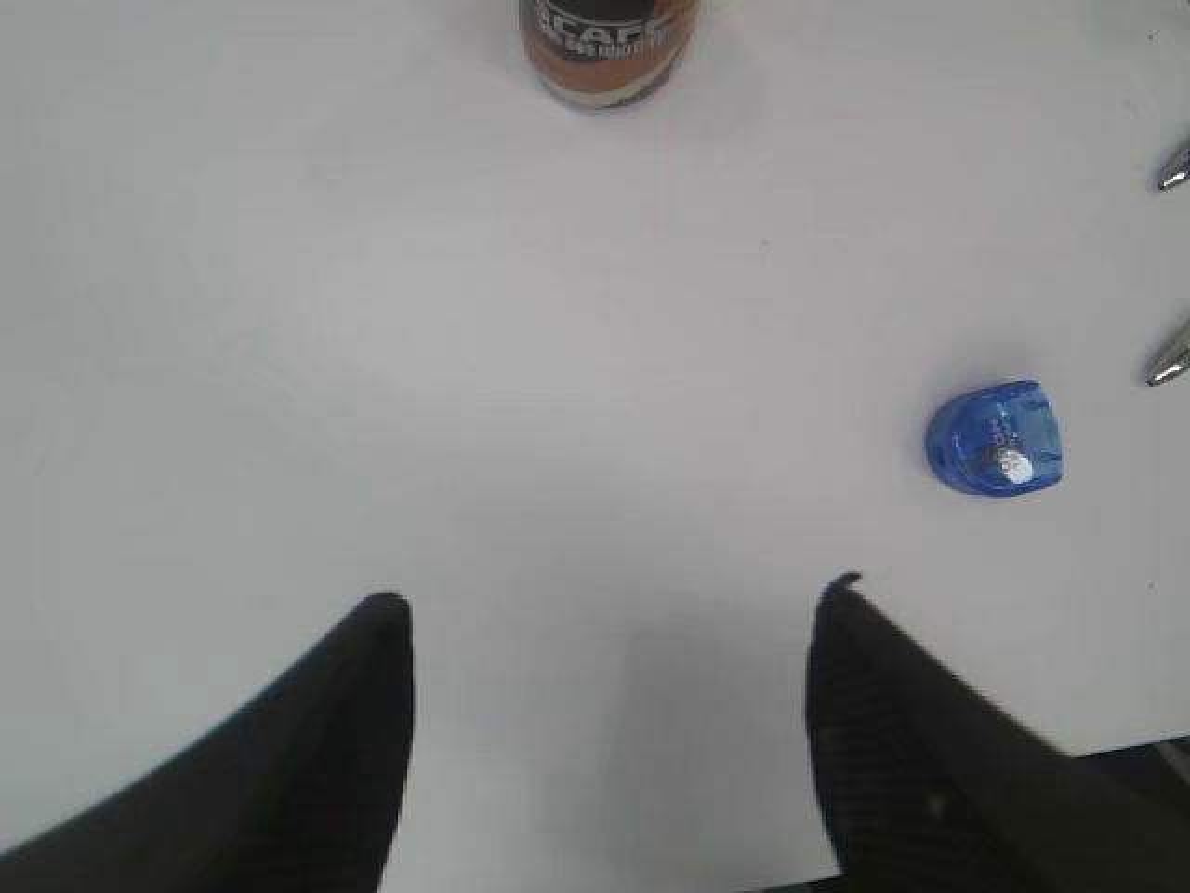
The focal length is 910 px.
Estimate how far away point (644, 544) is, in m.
0.32
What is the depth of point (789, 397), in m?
0.32
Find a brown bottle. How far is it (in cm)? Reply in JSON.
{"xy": [601, 54], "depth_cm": 27.0}
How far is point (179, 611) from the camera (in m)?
0.31
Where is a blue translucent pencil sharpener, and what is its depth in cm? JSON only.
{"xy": [993, 445], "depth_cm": 30.0}
